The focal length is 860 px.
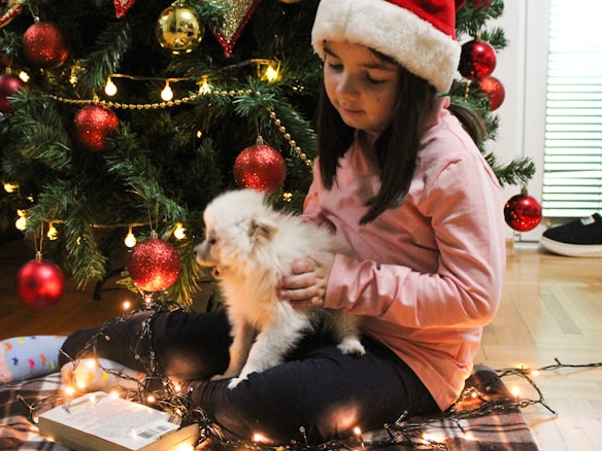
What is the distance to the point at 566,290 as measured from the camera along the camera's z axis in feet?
8.26

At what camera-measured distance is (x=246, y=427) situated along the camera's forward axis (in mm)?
1353

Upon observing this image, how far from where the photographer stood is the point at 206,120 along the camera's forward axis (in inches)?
71.1

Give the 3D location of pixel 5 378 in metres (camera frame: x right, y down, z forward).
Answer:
(-0.57, 0.30, 1.64)

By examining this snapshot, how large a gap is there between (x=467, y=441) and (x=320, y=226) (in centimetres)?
43

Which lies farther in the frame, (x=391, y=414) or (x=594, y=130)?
(x=594, y=130)

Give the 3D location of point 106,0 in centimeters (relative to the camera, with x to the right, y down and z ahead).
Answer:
(-41, -47, 176)

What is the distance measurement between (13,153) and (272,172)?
1.96 ft

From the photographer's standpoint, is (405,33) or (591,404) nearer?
(405,33)

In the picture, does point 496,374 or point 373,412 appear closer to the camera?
point 373,412

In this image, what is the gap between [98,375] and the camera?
158 centimetres

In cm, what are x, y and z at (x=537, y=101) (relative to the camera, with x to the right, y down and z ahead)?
(83, -44, 307)

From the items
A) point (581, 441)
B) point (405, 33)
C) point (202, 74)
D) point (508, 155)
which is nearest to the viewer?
point (405, 33)

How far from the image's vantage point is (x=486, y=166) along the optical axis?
138cm

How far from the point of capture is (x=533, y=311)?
229 cm

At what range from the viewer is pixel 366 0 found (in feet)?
4.14

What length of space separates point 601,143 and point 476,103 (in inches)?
52.9

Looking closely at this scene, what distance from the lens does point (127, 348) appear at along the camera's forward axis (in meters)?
1.63

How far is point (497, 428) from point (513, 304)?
3.06 ft

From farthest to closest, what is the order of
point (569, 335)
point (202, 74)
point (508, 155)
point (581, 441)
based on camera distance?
point (508, 155) > point (569, 335) > point (202, 74) > point (581, 441)

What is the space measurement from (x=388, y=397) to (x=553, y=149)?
2.00 metres

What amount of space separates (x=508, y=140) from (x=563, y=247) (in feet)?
1.34

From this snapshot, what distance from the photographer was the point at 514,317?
2.23 m
